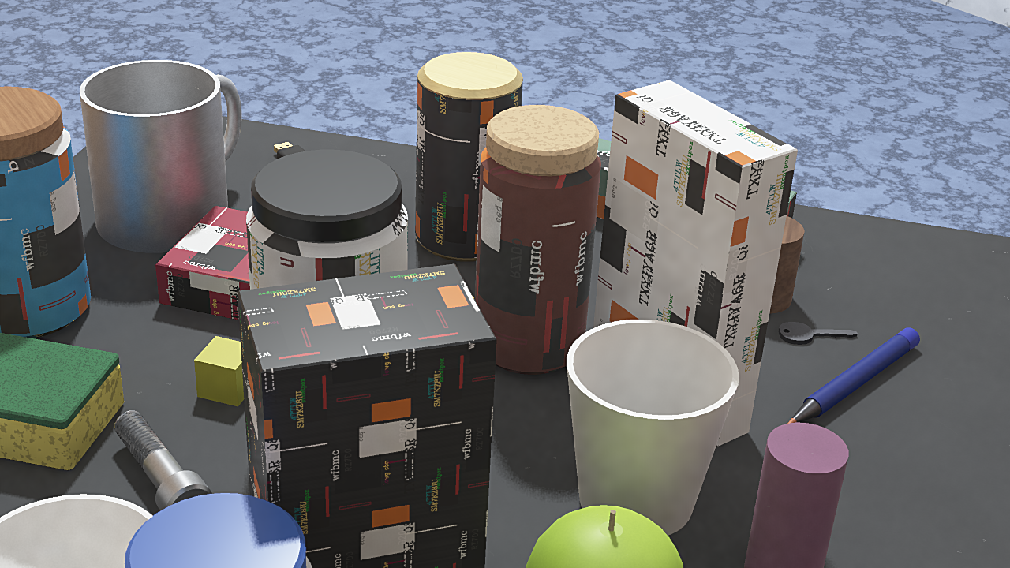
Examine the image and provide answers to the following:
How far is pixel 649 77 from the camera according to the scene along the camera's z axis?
351.5 centimetres

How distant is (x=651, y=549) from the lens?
1.989 ft

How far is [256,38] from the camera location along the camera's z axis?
361.4 cm

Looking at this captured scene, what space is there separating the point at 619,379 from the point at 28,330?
0.35 metres

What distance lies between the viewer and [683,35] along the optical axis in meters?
3.76

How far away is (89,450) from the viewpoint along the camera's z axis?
0.74 meters

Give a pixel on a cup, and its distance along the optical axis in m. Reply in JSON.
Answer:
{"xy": [641, 445], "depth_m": 0.659}

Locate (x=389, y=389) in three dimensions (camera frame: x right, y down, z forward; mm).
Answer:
(-46, 42, 564)

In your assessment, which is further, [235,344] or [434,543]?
[235,344]

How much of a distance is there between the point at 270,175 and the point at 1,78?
9.457 ft

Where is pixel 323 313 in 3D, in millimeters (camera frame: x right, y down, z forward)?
(-74, 12, 576)

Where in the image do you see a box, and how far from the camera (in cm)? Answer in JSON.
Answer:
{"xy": [694, 226], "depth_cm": 71.0}

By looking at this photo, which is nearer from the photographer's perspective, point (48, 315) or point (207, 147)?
point (48, 315)

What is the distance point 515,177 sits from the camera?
75.0 centimetres

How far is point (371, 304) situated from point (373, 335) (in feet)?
0.08

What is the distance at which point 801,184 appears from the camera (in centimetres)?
306.4

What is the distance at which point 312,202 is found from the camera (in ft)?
2.21

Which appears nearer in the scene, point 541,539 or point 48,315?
point 541,539

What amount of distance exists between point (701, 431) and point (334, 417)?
188 millimetres
